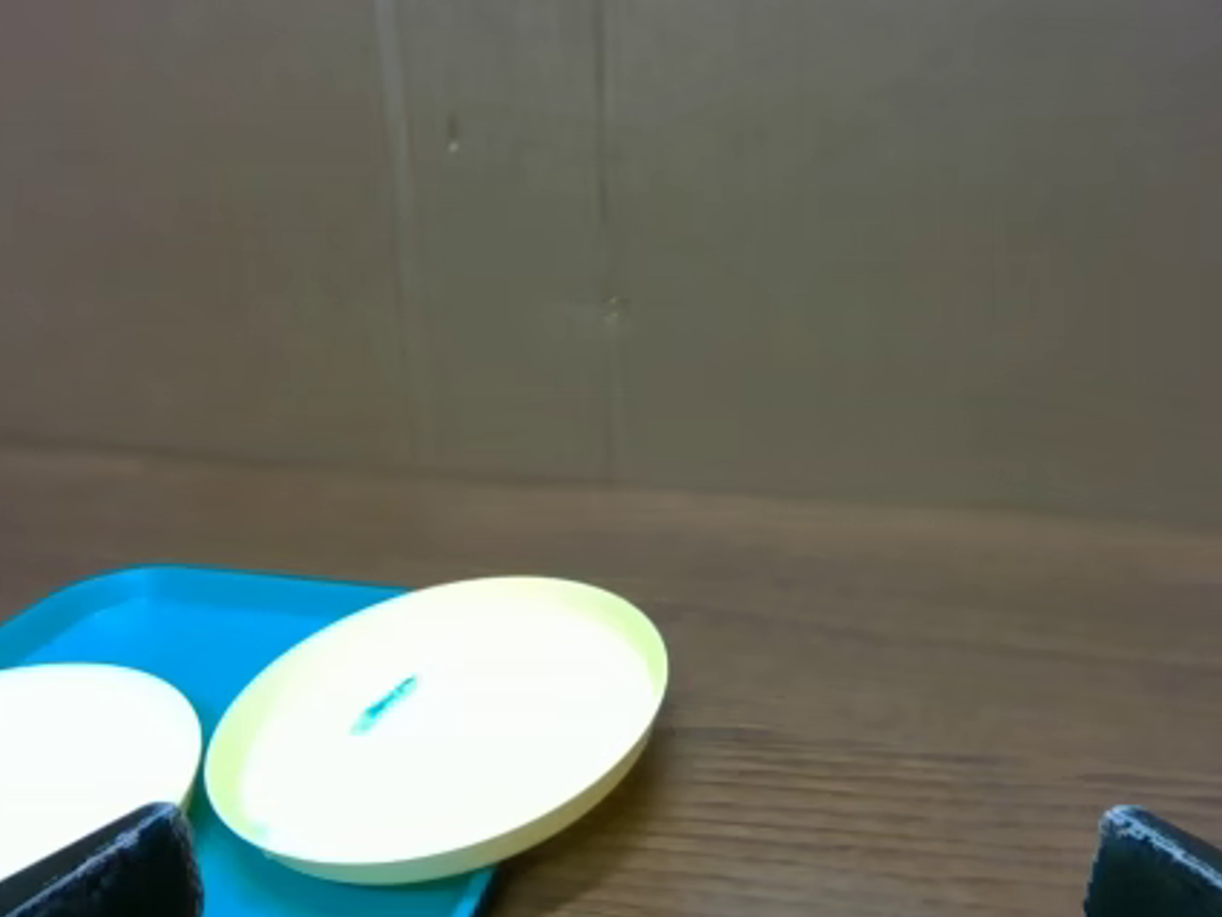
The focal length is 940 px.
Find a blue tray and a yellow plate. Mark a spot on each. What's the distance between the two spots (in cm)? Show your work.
Blue tray: pixel (191, 622), depth ≈ 49.4 cm
Yellow plate: pixel (438, 731), depth ≈ 39.6 cm
Difference across the image ≈ 15.7 cm
Depth difference = 49.4 − 39.6 = 9.8 cm
Total distance = √(difference across the image² + depth difference²) = √(15.7² + 9.8²) = 18.5 cm
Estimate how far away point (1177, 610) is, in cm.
48.5
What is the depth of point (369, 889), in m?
0.33
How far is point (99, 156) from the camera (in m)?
0.66
